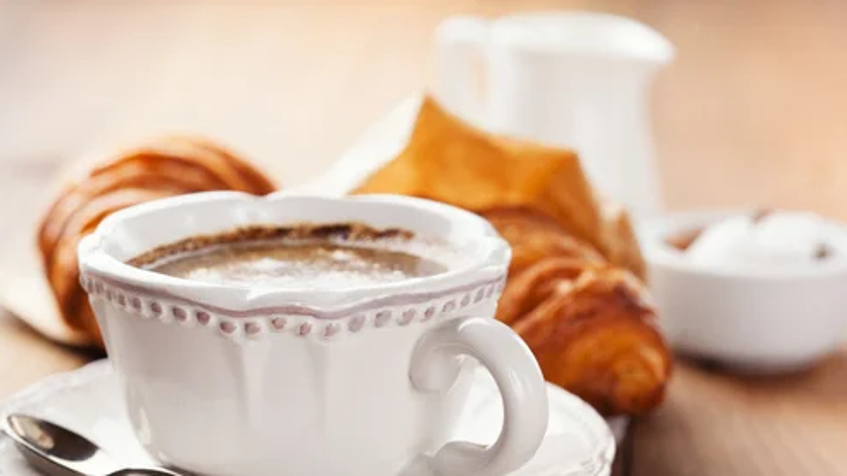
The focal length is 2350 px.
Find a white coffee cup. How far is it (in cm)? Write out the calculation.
Pixel: (314, 359)
Endpoints: (97, 314), (545, 407)
Size in the image = sqrt((545 - 97)^2 + (407 - 314)^2) = 458 px
True size: about 10.6 cm
Depth = focal length * true size / size in the image = 2350 * 10.6 / 458 = 54.4 cm
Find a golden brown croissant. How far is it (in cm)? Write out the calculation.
Pixel: (547, 257)
Endpoints: (423, 102), (661, 399)
Size in the image = sqrt((661 - 423)^2 + (399 - 102)^2) = 381 px
True size: about 11.2 cm
Depth = focal length * true size / size in the image = 2350 * 11.2 / 381 = 69.1 cm
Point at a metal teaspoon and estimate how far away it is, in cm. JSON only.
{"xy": [106, 469], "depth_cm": 56.9}
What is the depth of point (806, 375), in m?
0.741
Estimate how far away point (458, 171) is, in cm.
70.2
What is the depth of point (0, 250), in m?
0.813
